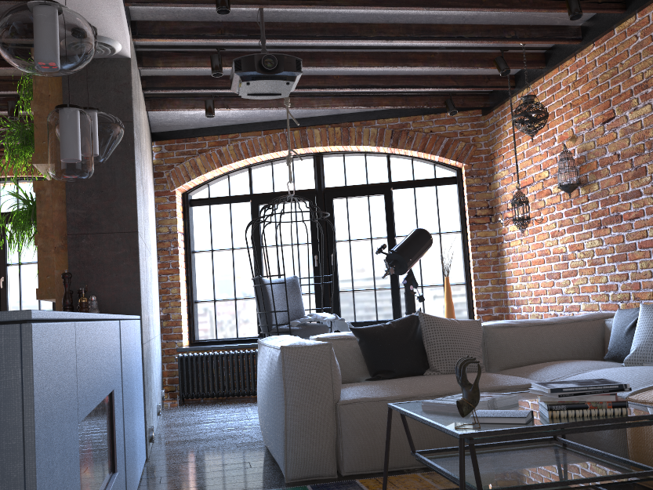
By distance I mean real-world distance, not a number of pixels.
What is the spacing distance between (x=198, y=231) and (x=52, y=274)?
40908 millimetres

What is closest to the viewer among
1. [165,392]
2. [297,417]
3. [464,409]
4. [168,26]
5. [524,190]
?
[464,409]

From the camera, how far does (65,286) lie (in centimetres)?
387

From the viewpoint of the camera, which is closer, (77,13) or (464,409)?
(464,409)

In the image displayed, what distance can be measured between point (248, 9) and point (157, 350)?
2.98 m

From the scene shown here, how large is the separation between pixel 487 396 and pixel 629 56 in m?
3.01

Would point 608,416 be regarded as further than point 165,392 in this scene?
No

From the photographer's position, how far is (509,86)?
5.69 m

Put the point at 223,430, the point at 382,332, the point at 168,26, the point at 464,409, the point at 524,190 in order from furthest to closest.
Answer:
the point at 524,190 → the point at 223,430 → the point at 168,26 → the point at 382,332 → the point at 464,409

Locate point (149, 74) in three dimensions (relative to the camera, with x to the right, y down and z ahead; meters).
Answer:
(-1.39, -1.34, 5.42)

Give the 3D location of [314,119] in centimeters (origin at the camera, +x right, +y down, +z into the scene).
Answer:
(-12, -125, 693)

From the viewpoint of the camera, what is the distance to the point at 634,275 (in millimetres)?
4670

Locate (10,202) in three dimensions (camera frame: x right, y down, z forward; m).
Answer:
(-19.02, -2.55, 41.39)

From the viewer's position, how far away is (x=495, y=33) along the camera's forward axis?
16.2ft

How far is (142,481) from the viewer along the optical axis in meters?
3.49

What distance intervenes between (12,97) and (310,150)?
9.18 ft

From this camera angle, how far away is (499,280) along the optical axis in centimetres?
664

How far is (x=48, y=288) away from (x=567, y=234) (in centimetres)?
380

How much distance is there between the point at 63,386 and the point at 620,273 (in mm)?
4233

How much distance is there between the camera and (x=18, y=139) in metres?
4.37

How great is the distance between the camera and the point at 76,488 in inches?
62.1

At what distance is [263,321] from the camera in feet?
17.5

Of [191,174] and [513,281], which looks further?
[191,174]
